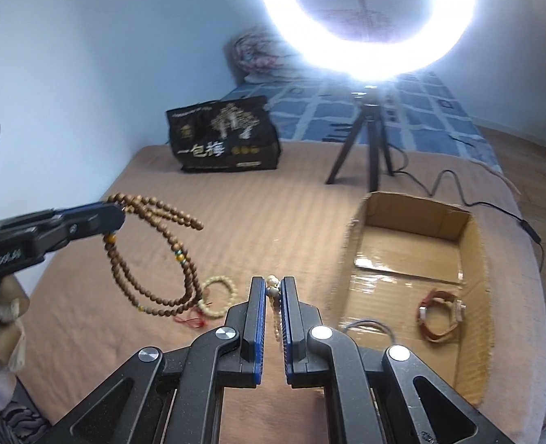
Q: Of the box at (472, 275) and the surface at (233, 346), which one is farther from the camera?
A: The box at (472, 275)
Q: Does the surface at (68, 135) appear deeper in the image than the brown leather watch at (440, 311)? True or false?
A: True
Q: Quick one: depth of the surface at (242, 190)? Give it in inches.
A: 18.7 in
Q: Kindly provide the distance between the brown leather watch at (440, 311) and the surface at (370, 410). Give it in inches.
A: 10.8 in
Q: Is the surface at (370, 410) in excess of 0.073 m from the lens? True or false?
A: False
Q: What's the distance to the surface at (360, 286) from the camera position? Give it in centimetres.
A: 29.2 cm
